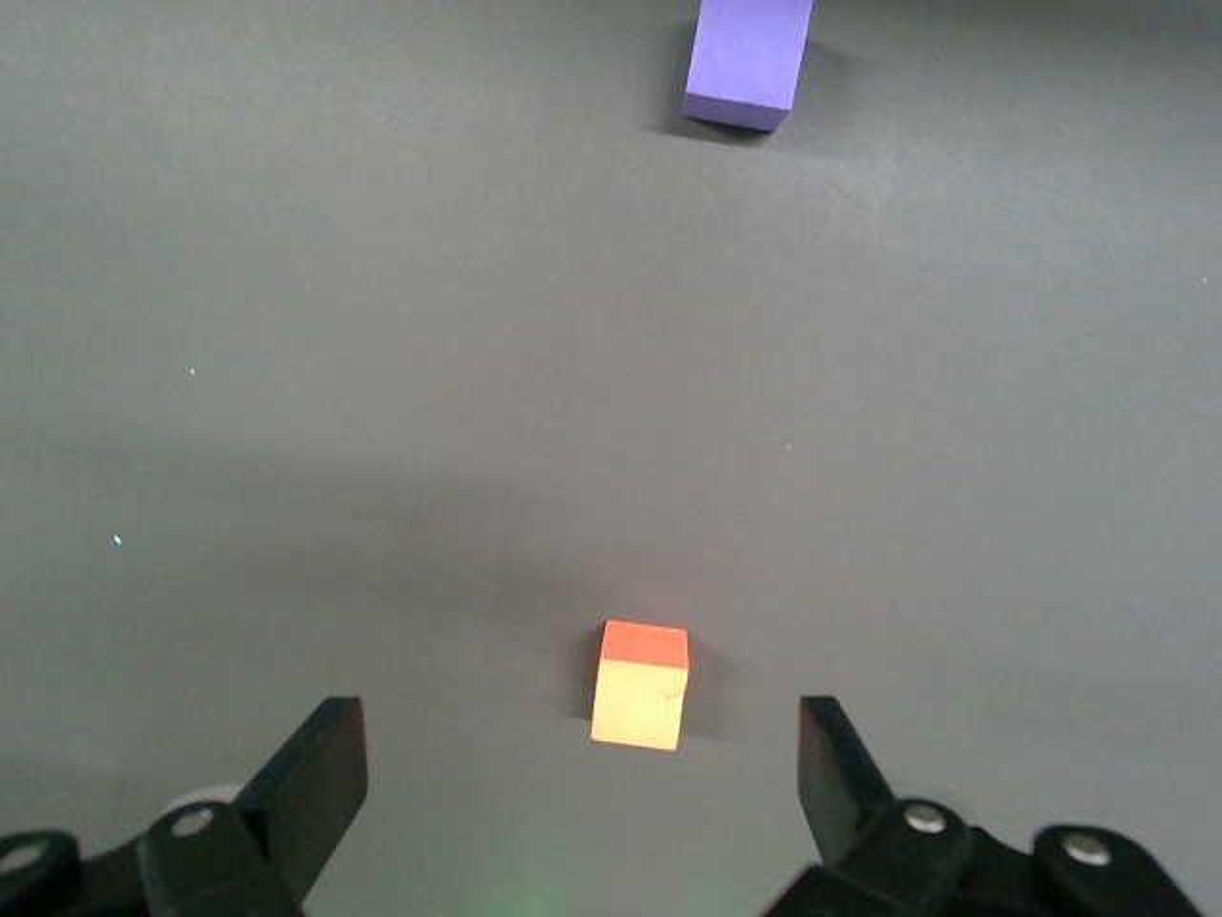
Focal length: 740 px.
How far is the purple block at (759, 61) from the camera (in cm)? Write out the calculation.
Actual size ≈ 6.1 cm
Edges: (691, 49), (798, 68)
Size in pixels = √((798 - 691)² + (68 - 49)²) = 109 px
Distance = focal length × actual size / size in pixels = 740 × 6.1 / 109 = 41.4 cm
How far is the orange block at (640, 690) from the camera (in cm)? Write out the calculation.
Actual size ≈ 8.2 cm
Edges: (634, 745), (649, 625)
Size in pixels = √((649 - 634)² + (745 - 625)²) = 121 px
Distance = focal length × actual size / size in pixels = 740 × 8.2 / 121 = 50.1 cm
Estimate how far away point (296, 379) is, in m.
0.525
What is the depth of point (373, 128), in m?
0.486
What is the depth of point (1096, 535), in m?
0.514
